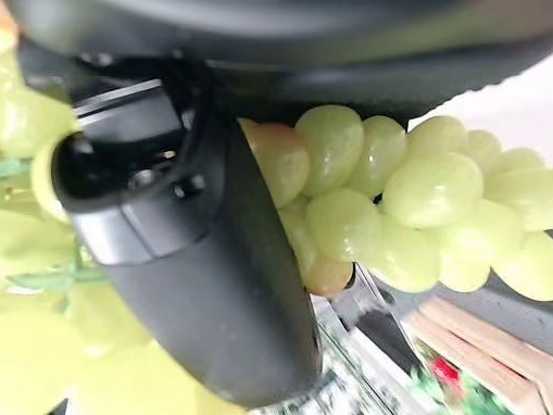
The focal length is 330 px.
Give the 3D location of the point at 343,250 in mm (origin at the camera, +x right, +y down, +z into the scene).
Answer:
(19, 12, 89)

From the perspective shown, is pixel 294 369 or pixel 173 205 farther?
pixel 294 369

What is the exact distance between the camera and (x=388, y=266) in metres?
0.09

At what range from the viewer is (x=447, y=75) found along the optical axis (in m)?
0.06

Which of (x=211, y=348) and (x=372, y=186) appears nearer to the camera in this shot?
(x=211, y=348)

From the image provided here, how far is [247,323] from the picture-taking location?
0.07 meters

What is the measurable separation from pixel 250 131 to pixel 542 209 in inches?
3.56

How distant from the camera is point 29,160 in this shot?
0.263 ft

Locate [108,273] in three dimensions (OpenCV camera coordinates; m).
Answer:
(-0.029, 0.011, 0.057)

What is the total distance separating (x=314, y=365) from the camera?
0.09m

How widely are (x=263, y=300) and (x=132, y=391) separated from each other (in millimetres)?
37

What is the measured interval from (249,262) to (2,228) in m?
0.06

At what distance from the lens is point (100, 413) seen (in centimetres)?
7.1

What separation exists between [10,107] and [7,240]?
30mm

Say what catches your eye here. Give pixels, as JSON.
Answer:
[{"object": "grapes", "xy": [420, 198]}]

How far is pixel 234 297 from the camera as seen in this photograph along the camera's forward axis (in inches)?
2.46

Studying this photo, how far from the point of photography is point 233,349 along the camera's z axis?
0.224ft

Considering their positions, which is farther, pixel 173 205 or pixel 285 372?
pixel 285 372
